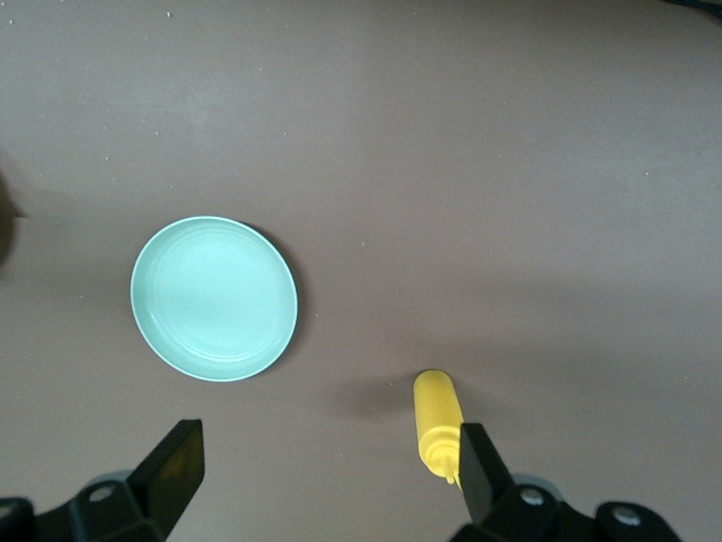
### From the camera's point of view, is the yellow squeeze bottle or the mint green plate farther away?
the mint green plate

### Would the mint green plate make it through a 50 centimetres-wide passage?
yep

